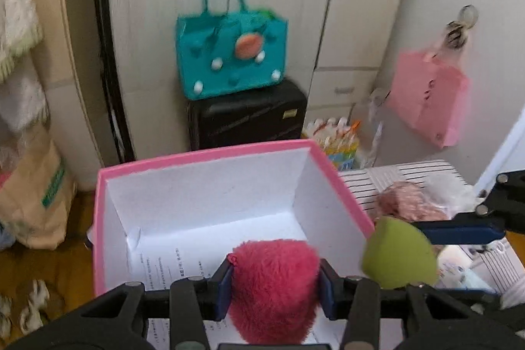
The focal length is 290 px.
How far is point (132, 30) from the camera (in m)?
0.653
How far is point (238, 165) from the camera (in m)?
0.274
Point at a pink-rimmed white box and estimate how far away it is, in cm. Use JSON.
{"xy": [208, 161], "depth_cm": 25.7}
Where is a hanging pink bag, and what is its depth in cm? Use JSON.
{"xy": [430, 96], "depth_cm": 85.2}
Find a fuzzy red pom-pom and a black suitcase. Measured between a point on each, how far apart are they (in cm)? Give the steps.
Fuzzy red pom-pom: pixel (274, 288), depth ~ 12.6 cm
Black suitcase: pixel (247, 117), depth ~ 79.3 cm
Difference across the image ~ 28.2 cm
Depth difference = 79.3 - 12.6 = 66.7 cm
Total distance = sqrt(difference across the image**2 + depth difference**2) = sqrt(28.2**2 + 66.7**2) = 72.4 cm
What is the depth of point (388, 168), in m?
0.450
